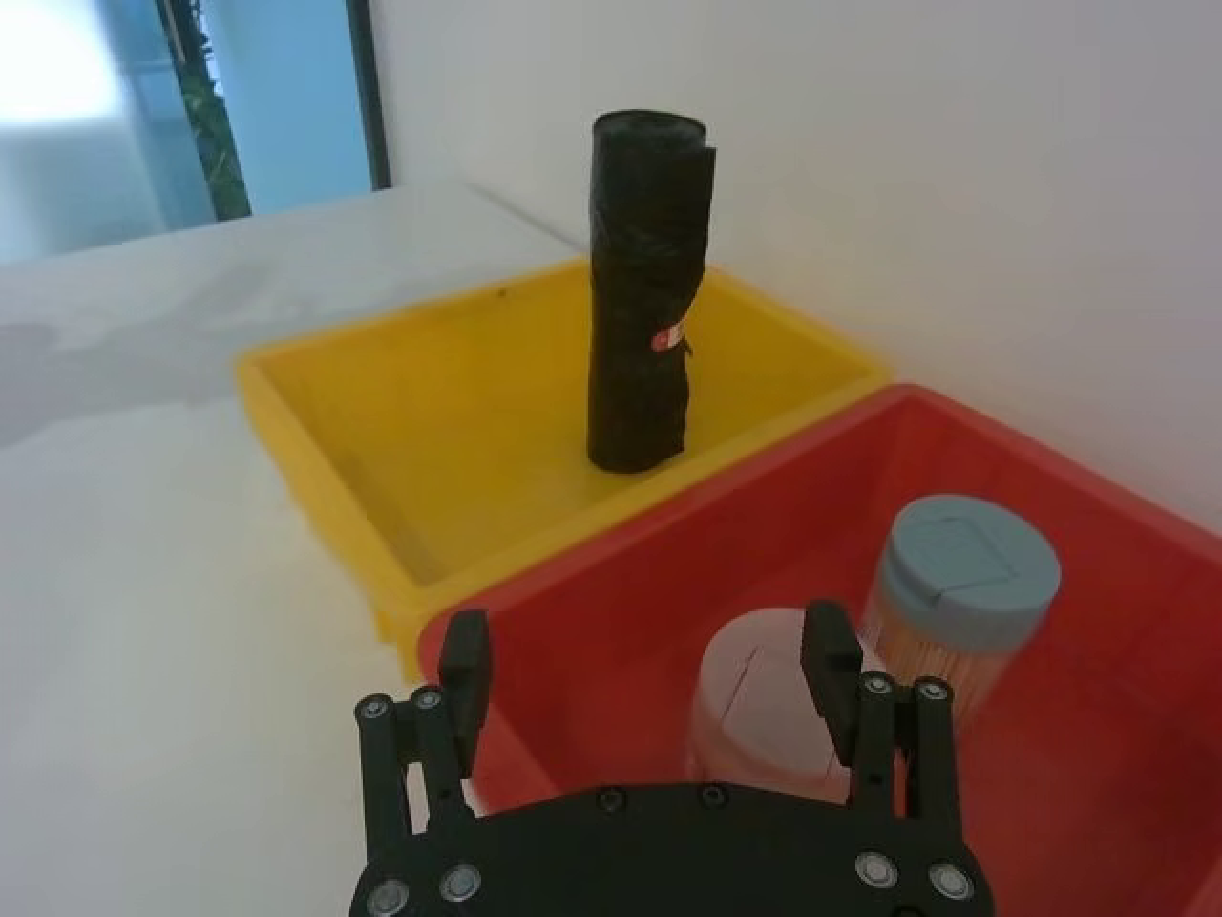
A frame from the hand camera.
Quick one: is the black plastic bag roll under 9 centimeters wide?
Yes
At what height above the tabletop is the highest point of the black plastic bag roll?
16.5 centimeters
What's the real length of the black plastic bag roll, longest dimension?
16.2 centimeters
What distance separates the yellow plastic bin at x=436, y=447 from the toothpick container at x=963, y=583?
26.2 centimeters
